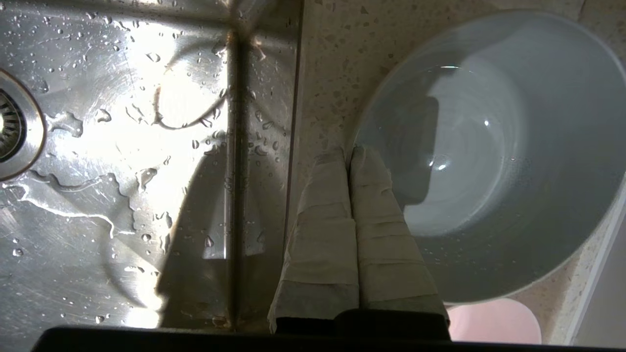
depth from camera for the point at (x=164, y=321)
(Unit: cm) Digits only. 39
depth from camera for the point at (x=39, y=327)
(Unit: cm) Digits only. 35
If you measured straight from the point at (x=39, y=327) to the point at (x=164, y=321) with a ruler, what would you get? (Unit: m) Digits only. 0.13
